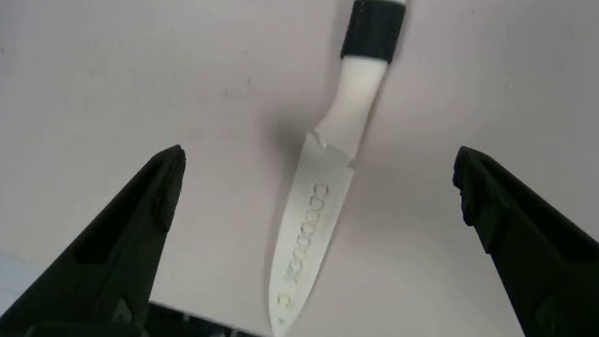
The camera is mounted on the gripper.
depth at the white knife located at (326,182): 7.0 inches
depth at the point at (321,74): 6.8 inches
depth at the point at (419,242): 7.3 inches
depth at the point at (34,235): 8.4 inches
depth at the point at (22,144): 7.9 inches
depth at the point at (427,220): 7.2 inches
